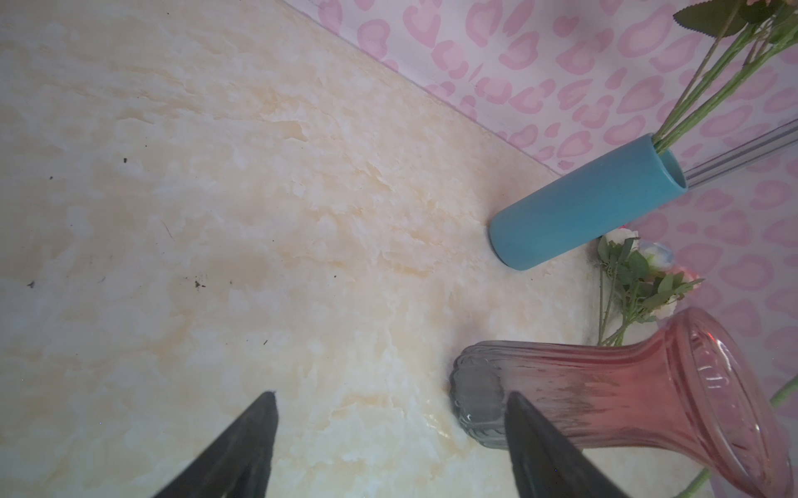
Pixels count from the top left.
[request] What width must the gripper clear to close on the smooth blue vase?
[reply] 8.2 cm
